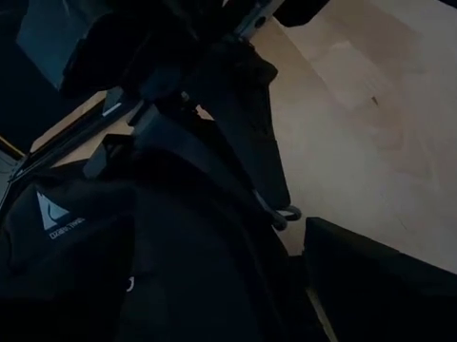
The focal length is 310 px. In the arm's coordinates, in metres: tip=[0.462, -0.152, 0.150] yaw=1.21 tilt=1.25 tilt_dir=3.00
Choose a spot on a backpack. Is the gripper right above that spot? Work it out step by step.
Backpack: pixel (114, 256)
Spot straight below the gripper: below the image
Error right in the image ≈ -0.014 m
Error up in the image ≈ -0.023 m, ignoring height (the point only appears above the landing spot because of the viewpoint)
Image right, in the arm's axes = (cos(yaw), sin(yaw)) = (cos(1.21), sin(1.21)) = (0.353, 0.936)
Image up, in the arm's axes = (-sin(yaw), cos(yaw)) = (-0.936, 0.353)
Move = error right × image right + error up × image up = -0.014 × (0.353, 0.936) + (-0.023) × (-0.936, 0.353) = (0.017, -0.021) m
Goal = tip + move = (0.462, -0.152) + (0.017, -0.021) = (0.479, -0.173) m
Distance to move = √(0.017² + (-0.021)²) = 0.027 m
Lined up (within 0.02 m)? 0.027 ≥ 0.02, so no
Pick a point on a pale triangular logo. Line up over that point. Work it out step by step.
Pale triangular logo: pixel (47, 208)
Spot straight below the gripper: below the image
Error right in the image ≈ -0.146 m
Error up in the image ≈ 0.088 m
Image right, in the arm's axes = (cos(yaw), sin(yaw)) = (cos(1.21), sin(1.21)) = (0.353, 0.936)
Image up, in the arm's axes = (-sin(yaw), cos(yaw)) = (-0.936, 0.353)
Move = error right × image right + error up × image up = -0.146 × (0.353, 0.936) + 0.088 × (-0.936, 0.353) = (-0.134, -0.106) m
Goal = tip + move = (0.462, -0.152) + (-0.134, -0.106) = (0.328, -0.258) m
Distance to move = √((-0.134)² + (-0.106)²) = 0.171 m
Lined up to begin with (within 0.02 m)? 0.171 ≥ 0.02, so no
